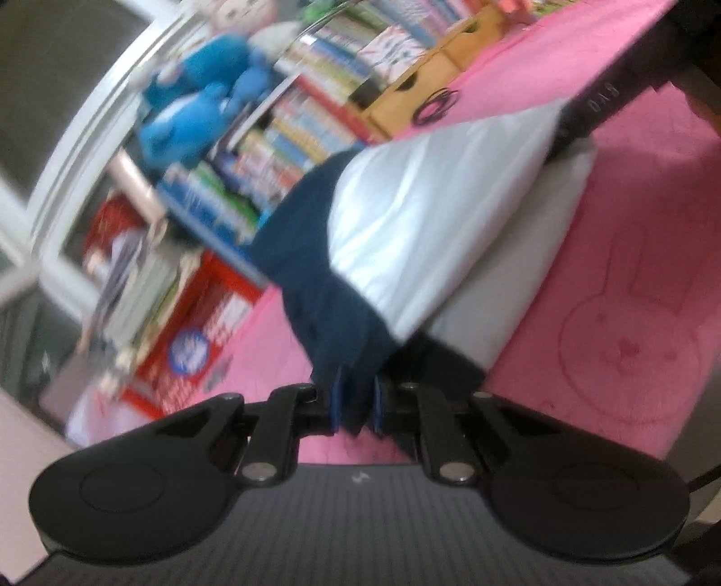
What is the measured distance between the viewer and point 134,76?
0.40m

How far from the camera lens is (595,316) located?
14.2 cm

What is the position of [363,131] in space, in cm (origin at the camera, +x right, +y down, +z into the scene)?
(0.8, -30.3, 58.6)

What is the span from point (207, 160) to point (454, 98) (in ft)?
1.50

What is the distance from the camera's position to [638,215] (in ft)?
0.48

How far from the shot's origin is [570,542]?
35mm

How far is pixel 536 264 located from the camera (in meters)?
0.17

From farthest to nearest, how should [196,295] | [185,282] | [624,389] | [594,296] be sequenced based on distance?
[196,295] → [185,282] → [594,296] → [624,389]

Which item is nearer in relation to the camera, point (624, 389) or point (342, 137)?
point (624, 389)

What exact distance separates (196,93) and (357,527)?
2.236 feet

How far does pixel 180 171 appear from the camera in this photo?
0.50 meters

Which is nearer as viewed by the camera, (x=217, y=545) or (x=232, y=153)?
(x=217, y=545)

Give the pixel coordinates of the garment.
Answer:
(432, 216)

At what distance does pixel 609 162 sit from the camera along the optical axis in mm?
181

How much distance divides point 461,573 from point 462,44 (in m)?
0.80

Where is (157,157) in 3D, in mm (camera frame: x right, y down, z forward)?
(-362, -243, 493)

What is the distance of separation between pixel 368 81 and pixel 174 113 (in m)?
0.37

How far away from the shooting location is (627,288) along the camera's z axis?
13.4 cm
